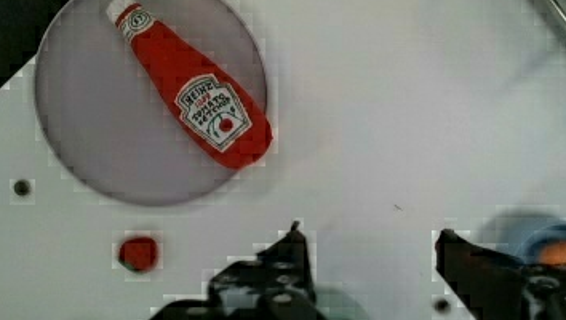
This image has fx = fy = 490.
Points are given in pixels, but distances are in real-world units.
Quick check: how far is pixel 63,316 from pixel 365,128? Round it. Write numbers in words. thirty-eight centimetres
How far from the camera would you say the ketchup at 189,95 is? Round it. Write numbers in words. forty-seven centimetres
